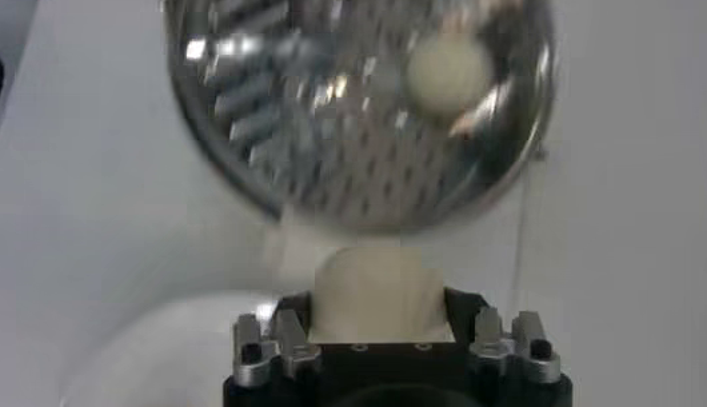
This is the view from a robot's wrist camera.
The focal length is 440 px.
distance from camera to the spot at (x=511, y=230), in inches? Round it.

22 inches

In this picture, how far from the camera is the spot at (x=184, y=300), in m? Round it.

0.43 meters

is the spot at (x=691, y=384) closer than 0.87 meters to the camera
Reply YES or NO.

YES

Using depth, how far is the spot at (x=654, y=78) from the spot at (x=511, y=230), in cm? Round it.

29 centimeters

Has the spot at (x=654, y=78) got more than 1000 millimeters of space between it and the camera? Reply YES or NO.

NO

